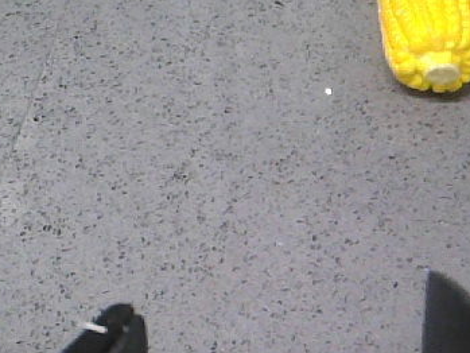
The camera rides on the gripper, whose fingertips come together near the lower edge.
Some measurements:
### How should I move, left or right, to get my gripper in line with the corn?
Right

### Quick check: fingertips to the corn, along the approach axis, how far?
0.234 metres

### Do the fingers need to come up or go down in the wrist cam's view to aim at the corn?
Up

